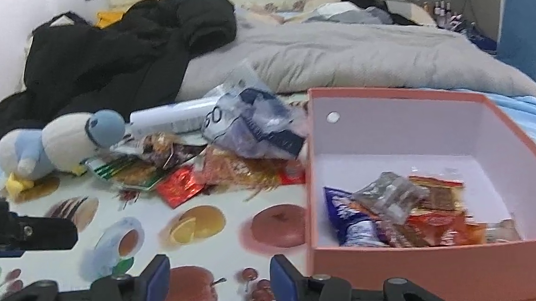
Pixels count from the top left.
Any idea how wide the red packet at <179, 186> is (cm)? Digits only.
6.3
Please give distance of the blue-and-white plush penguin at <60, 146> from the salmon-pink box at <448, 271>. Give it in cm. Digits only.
57.4
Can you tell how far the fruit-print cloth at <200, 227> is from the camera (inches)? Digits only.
17.9
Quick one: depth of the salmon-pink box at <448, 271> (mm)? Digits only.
218
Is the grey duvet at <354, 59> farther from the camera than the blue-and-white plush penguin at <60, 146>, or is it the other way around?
grey duvet
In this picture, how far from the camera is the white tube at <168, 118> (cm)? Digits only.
65.0
